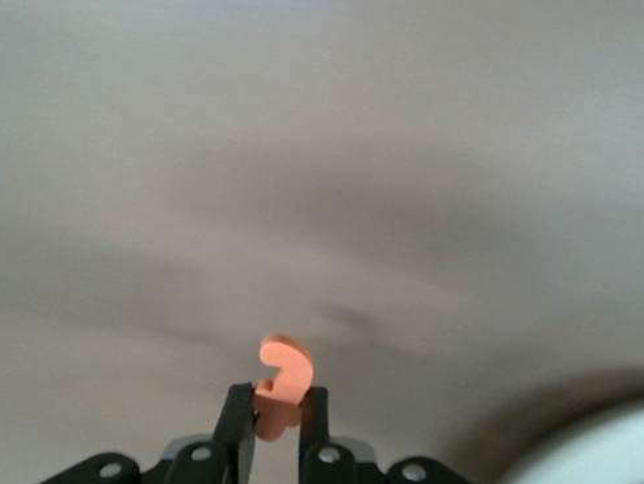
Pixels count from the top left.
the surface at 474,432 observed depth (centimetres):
24.0
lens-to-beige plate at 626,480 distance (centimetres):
24.1
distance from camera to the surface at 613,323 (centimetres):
22.5
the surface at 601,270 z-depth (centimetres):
21.8
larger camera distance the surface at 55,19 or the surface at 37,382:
surface at 37,382
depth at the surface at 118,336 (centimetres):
22.3
